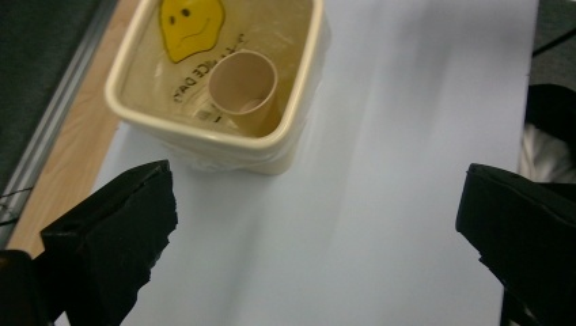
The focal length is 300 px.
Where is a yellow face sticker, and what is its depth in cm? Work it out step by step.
Position in the image: (190, 16)
Edges: (162, 31), (219, 31)
Apparent size = 219 - 162 = 57 px
Real size ≈ 6.0 cm
Distance = focal length × real size / apparent size = 300 × 6.0 / 57 = 31.6 cm
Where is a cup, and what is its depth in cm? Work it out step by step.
Position in the image: (242, 82)
Edges: (211, 96), (275, 91)
Apparent size = √((275 - 211)² + (96 - 91)²) = 64 px
Real size ≈ 7.6 cm
Distance = focal length × real size / apparent size = 300 × 7.6 / 64 = 35.6 cm
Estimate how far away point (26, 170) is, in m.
1.063
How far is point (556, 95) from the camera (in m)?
0.376
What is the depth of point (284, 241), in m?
0.346
